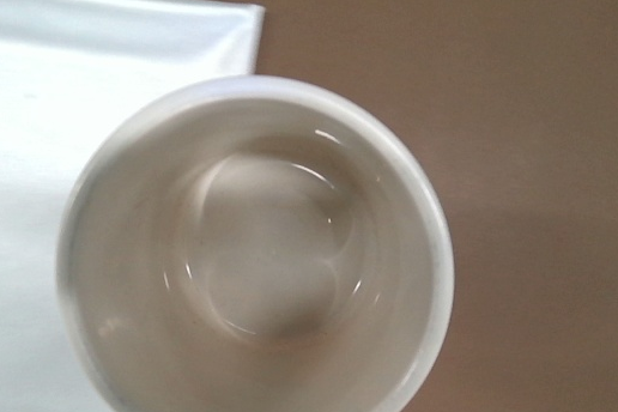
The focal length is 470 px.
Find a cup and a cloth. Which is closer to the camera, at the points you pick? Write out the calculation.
Cup: at (255, 262), depth ≈ 19.8 cm
Cloth: at (34, 67), depth ≈ 32.7 cm
Depths: 19.8 < 32.7
Closer: cup
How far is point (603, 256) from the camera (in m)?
0.328
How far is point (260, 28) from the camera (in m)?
0.315
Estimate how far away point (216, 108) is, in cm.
12.8
